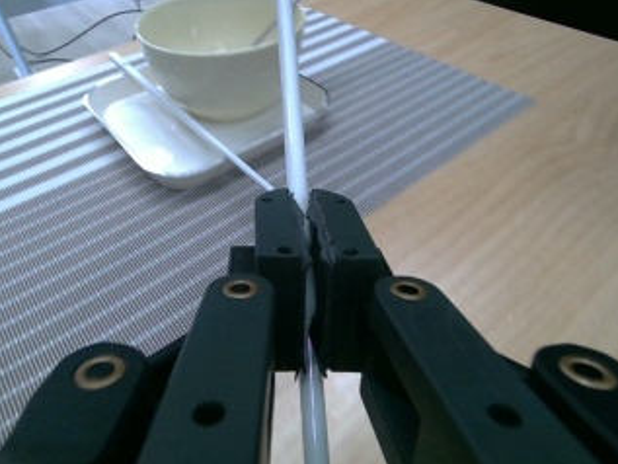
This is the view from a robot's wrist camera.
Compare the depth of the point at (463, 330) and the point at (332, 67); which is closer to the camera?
the point at (463, 330)
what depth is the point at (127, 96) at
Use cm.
approx. 34.0 centimetres
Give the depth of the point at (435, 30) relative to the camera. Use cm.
approx. 44.2 centimetres
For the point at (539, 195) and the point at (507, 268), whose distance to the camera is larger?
the point at (539, 195)
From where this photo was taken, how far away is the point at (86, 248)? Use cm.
approx. 23.5 centimetres
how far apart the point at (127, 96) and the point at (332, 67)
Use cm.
approx. 18.1 centimetres
